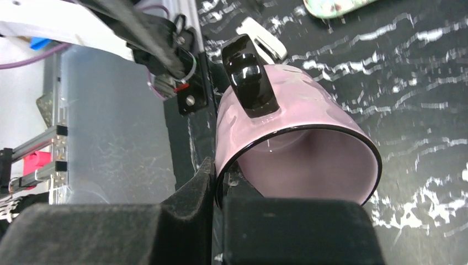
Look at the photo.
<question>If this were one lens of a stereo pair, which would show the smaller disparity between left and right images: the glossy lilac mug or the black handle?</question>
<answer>the glossy lilac mug</answer>
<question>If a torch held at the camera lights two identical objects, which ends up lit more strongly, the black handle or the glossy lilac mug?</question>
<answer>the black handle</answer>
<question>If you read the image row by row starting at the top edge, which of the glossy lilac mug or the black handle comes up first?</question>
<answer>the black handle</answer>
